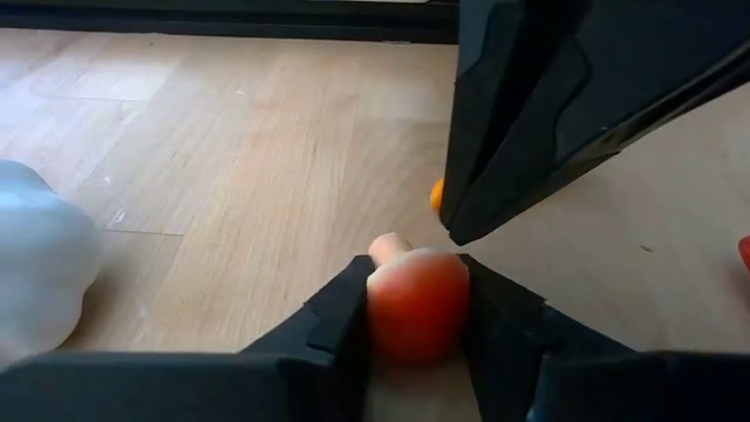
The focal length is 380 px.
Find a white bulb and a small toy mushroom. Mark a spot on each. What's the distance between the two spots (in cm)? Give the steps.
White bulb: pixel (34, 270), depth: about 8.7 cm
Small toy mushroom: pixel (417, 306), depth: about 8.2 cm
Offset in the image plane: about 8.9 cm
Depth offset = 8.7 - 8.2 = 0.5 cm
Straight-line distance = sqrt(offset in the image plane^2 + depth offset^2) = sqrt(8.9^2 + 0.5^2) = 8.9 cm
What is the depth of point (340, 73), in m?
0.178
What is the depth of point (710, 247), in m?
0.113
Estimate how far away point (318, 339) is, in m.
0.062
